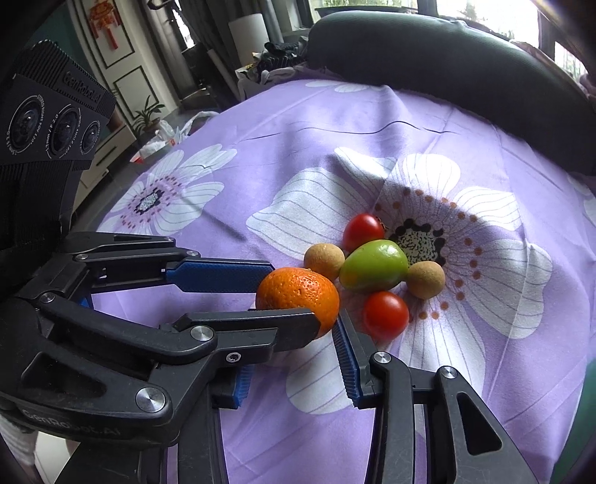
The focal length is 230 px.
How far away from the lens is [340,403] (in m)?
0.109

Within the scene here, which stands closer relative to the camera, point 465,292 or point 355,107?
point 465,292

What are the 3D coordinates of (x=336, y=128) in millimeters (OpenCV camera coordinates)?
(52, -164, 261)

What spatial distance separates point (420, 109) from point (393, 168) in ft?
0.769

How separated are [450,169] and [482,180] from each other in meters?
0.038

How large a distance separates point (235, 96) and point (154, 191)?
1.145 metres

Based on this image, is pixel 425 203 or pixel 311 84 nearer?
pixel 425 203

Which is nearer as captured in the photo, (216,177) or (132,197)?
(216,177)

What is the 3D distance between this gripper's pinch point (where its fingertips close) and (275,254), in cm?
4.8

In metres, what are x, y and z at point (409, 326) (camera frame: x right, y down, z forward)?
(0.072, 0.045, 0.129)

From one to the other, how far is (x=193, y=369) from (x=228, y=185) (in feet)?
0.665

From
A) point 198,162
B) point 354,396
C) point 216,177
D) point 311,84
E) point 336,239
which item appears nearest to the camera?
point 354,396

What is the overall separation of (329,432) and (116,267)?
141 millimetres

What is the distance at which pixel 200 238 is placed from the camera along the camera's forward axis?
17.5cm

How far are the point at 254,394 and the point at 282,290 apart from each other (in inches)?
2.90

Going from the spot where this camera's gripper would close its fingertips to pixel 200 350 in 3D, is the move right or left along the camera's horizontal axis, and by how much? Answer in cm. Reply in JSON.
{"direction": "left", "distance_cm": 2.7}

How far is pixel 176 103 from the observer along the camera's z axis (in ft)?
5.634

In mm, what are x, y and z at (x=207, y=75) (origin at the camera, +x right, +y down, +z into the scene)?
(-490, -991, 903)

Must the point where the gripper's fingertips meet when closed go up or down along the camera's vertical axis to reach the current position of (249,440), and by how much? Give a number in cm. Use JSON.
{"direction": "down", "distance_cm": 6.7}

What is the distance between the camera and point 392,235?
0.528 ft

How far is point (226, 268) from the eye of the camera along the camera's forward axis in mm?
114

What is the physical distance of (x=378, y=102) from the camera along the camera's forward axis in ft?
0.968

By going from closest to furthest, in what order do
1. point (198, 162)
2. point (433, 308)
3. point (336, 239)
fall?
point (433, 308), point (336, 239), point (198, 162)

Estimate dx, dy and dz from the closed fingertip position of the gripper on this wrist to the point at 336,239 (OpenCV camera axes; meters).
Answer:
(0.028, -0.049, 0.037)

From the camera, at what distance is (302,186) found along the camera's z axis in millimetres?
174

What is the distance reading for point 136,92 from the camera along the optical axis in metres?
1.309

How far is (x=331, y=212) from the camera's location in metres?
0.173
